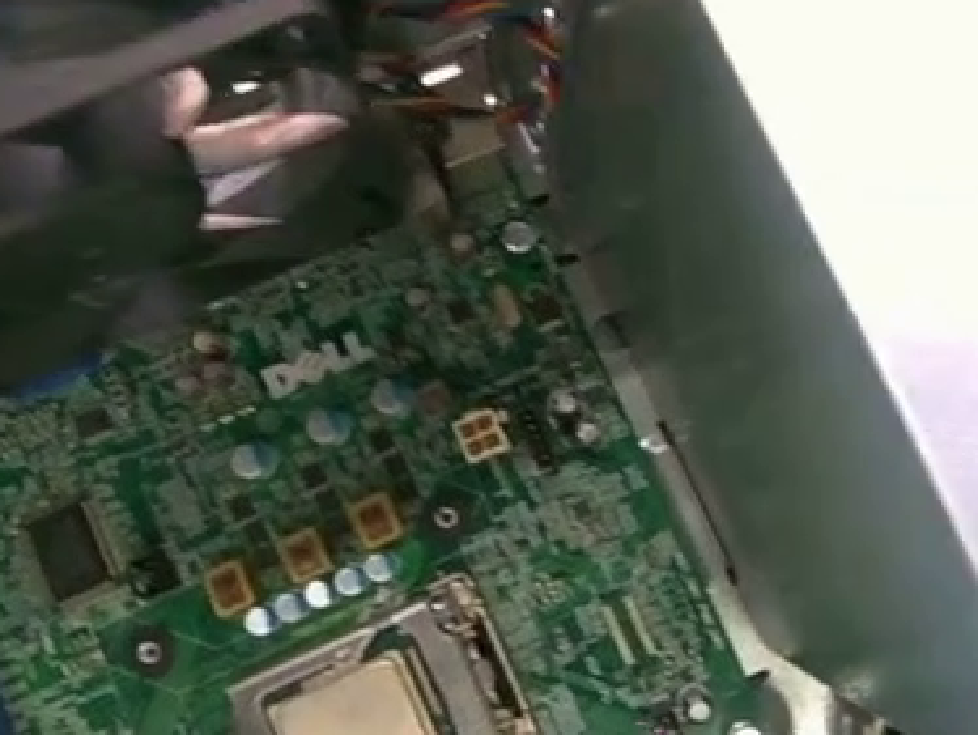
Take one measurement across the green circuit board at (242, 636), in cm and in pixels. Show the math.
Physical size ≈ 15.9 cm
Edges: (16, 722), (654, 480)
Size in pixels = √((654 − 16)² + (722 − 480)²) = 682 px
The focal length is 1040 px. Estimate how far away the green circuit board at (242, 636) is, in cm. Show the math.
Depth = focal length × physical size / size in pixels = 1040 × 15.9 / 682 = 24.2 cm
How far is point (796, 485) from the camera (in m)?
0.168
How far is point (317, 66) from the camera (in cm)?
12.6
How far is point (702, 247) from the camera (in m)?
0.162
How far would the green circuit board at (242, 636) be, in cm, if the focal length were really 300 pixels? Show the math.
Depth = focal length × physical size / size in pixels = 300 × 15.9 / 682 = 7.0 cm
